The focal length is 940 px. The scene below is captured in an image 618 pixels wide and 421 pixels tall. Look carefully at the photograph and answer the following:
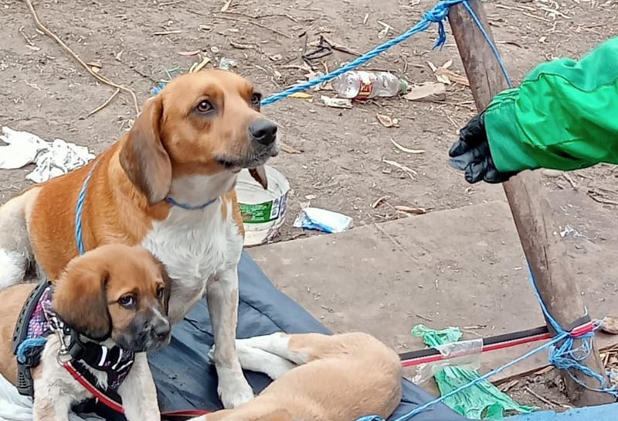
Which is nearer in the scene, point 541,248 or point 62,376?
point 62,376

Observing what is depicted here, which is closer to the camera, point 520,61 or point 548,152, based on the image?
point 548,152

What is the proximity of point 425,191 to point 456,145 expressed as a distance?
3295 mm

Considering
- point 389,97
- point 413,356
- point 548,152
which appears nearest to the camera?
point 548,152

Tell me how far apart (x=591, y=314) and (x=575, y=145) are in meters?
2.65

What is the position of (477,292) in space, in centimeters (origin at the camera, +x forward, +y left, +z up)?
(538, -96, -47)

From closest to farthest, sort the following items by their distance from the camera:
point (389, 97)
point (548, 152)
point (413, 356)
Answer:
point (548, 152), point (413, 356), point (389, 97)

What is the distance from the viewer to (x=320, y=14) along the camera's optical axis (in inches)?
357

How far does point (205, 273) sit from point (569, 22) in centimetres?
659

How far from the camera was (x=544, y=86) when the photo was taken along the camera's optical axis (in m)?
3.04

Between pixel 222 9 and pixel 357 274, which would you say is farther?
pixel 222 9

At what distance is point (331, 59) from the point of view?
8.28 meters

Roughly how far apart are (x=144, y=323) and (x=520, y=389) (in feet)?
8.07

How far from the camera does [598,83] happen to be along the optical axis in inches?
112

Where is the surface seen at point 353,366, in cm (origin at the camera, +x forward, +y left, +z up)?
(389, -18, -64)

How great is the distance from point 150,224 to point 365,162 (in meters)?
3.44

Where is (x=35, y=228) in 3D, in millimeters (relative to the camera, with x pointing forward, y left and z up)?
(4198, 1210, -80)

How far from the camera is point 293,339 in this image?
4.28 meters

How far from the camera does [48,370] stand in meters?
3.45

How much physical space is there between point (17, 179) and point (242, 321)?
7.93ft

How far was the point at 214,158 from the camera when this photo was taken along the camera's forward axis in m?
3.63

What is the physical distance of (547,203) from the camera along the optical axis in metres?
4.82

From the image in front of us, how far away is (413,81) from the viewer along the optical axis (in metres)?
8.18
